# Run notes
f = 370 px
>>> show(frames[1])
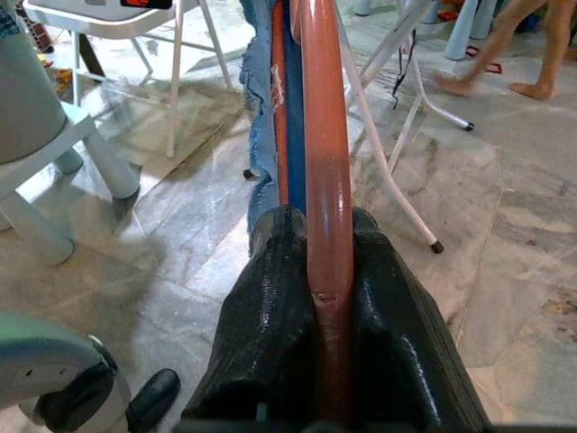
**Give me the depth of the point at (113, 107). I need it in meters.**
1.40

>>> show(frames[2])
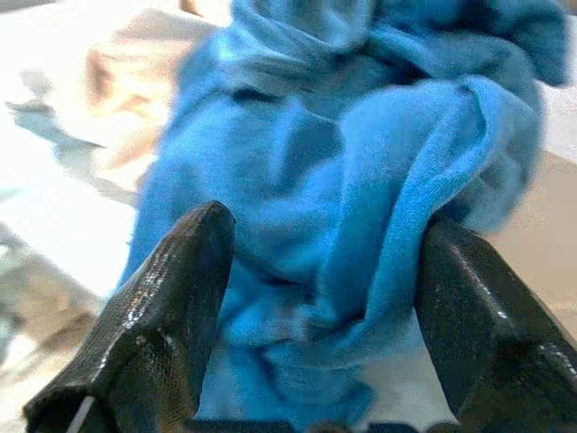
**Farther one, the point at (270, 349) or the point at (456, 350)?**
point at (270, 349)

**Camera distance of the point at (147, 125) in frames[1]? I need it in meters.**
1.33

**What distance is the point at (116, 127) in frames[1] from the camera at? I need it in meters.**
1.33

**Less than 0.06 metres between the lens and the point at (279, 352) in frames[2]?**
no

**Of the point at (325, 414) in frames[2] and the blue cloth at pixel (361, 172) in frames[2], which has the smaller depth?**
blue cloth at pixel (361, 172) in frames[2]

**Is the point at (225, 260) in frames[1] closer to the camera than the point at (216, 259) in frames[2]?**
no

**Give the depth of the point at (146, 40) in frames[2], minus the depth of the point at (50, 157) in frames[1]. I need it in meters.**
-0.69

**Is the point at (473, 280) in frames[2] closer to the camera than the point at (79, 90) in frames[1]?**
yes

